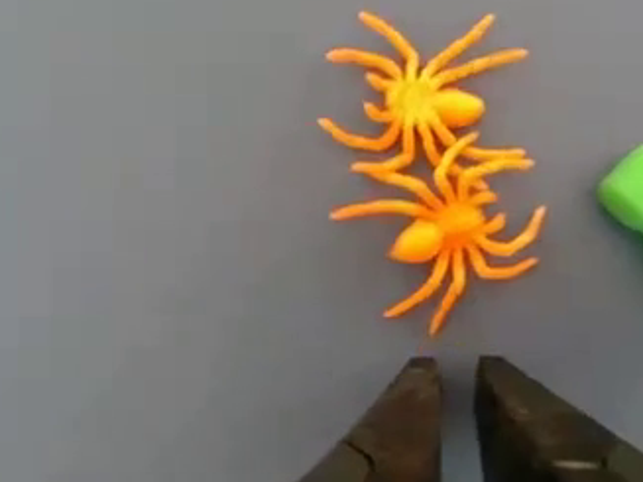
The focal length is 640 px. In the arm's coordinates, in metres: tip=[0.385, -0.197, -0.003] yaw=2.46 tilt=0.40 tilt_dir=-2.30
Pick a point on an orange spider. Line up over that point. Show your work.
Orange spider: at (449, 231)
Spot straight below the gripper: (452, 393)
Error right in the image: about -0.001 m
Error up in the image: about 0.028 m
Image right, in the arm's axes = (cos(yaw), sin(yaw)) = (cos(2.46), sin(2.46)) = (-0.777, 0.630)
Image up, in the arm's axes = (-sin(yaw), cos(yaw)) = (-0.630, -0.777)
Move = error right * image right + error up * image up = -0.001 * (-0.777, 0.630) + 0.028 * (-0.630, -0.777) = (-0.017, -0.022) m
New position = tip + move = (0.385, -0.197) + (-0.017, -0.022) = (0.368, -0.219) m
Distance to move = sqrt((-0.017)^2 + (-0.022)^2) = 0.028 m
Already lined up (within 0.02 m)? 0.028 >= 0.02, so no
